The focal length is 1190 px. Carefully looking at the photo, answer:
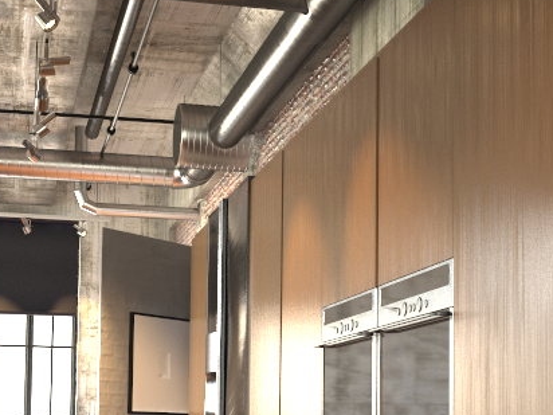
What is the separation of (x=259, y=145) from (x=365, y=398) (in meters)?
7.02

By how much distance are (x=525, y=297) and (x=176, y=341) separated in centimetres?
755

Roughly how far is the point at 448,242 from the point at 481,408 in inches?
26.3

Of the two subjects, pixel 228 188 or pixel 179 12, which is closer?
pixel 179 12

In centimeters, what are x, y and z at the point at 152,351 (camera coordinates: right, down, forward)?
(-112, 129, 1063)

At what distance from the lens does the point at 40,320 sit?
17381 mm

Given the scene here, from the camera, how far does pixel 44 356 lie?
56.7 feet

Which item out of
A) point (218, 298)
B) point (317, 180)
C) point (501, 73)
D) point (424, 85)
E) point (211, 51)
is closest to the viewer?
point (501, 73)

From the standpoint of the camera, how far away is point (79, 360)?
17292 millimetres

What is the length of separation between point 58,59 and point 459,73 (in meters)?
4.02

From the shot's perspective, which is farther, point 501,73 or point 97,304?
point 97,304

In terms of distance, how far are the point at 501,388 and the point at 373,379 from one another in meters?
1.33

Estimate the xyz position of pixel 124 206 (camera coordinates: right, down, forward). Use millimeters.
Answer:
(-1900, -8, 14958)

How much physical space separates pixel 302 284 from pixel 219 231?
2.38 metres

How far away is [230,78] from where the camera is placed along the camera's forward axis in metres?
12.8

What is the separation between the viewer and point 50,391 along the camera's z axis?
56.4 ft

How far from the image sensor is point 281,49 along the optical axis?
915 cm

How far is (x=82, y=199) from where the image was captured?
14846 mm

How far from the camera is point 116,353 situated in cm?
1028

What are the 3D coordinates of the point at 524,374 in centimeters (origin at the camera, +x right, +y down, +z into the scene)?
(75, 50, 358)

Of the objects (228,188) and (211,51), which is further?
(228,188)

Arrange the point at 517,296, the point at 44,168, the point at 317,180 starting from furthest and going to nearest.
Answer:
1. the point at 44,168
2. the point at 317,180
3. the point at 517,296

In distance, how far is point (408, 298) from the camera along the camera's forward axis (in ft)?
15.3
